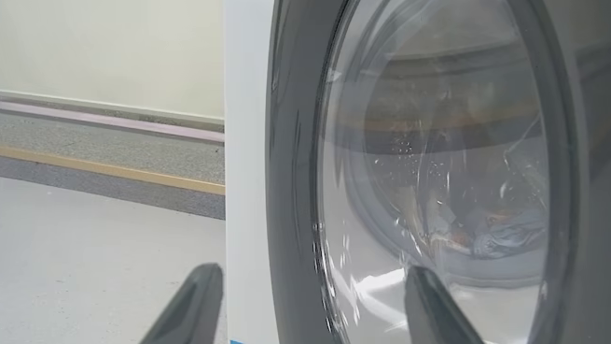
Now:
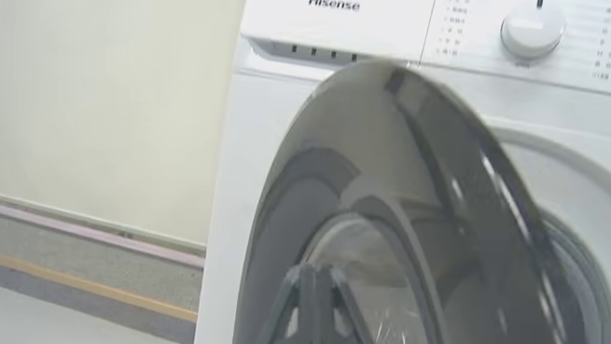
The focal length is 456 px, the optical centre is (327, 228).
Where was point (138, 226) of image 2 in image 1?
[153, 107]
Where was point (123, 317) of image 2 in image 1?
[154, 198]
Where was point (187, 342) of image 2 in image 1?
[219, 215]
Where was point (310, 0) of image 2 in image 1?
out of view
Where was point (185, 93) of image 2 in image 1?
out of view
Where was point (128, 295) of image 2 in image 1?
[154, 175]
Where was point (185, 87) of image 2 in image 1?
out of view
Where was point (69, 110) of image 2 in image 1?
out of view
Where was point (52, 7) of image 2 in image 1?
out of view
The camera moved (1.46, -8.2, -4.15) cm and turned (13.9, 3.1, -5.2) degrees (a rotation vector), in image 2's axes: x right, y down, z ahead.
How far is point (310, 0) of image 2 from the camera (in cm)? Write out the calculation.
Match in image 1: out of view, so can't triangulate
Depth ~ 47.5 cm
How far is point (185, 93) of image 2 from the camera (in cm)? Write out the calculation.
Match in image 1: out of view, so can't triangulate
Depth ~ 147.9 cm
